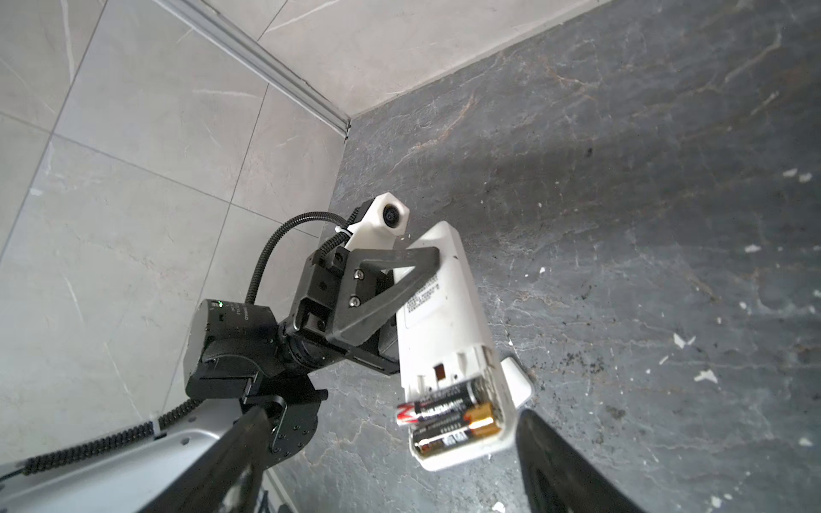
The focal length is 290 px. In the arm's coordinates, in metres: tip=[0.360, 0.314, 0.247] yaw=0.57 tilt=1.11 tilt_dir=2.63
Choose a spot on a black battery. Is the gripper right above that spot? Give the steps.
Black battery: pixel (457, 398)
Going straight down, the gripper lands at: (449, 417)
Gap right in the picture ≈ 0.003 m
Gap up in the picture ≈ 0.007 m
Picture right, in the arm's axes = (cos(yaw), sin(yaw)) = (cos(0.57), sin(0.57)) = (0.842, 0.540)
Picture up, in the arm's axes = (-sin(yaw), cos(yaw)) = (-0.540, 0.842)
Move = gap right · picture right + gap up · picture up = 0.003 · (0.842, 0.540) + 0.007 · (-0.540, 0.842) = (-0.001, 0.008) m
Target = tip + move = (0.360, 0.314) + (-0.001, 0.008) = (0.359, 0.322) m
Distance to move = √((-0.001)² + 0.008²) = 0.008 m
Lined up (within 0.02 m)? 0.008 < 0.02, so yes
